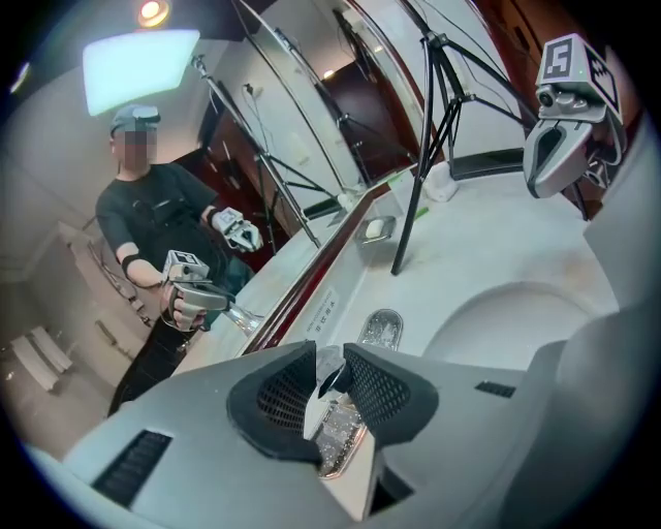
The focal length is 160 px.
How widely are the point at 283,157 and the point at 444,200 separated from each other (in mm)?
803

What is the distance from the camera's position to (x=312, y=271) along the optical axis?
0.250 metres

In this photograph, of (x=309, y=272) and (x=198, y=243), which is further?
(x=198, y=243)

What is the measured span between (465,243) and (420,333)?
0.234 meters

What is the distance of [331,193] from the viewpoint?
2.627ft

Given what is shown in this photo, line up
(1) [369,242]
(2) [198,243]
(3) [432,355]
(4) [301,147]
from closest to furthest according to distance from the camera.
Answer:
(3) [432,355] < (1) [369,242] < (2) [198,243] < (4) [301,147]

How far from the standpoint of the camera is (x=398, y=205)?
1.433ft

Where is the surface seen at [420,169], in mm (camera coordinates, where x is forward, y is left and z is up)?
(225, -162, 162)

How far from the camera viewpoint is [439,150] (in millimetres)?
208

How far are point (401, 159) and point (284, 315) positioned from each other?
0.764 m

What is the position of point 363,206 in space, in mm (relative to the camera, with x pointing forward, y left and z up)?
(399, -93, 152)

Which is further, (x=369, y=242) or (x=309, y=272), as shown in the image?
(x=369, y=242)

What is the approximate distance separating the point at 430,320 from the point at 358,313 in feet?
0.423

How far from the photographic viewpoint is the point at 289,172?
2.134 ft

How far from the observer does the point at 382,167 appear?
2.085 feet

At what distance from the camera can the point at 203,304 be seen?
0.748 ft

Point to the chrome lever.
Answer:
(329, 381)

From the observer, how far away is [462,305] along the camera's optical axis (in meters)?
0.199
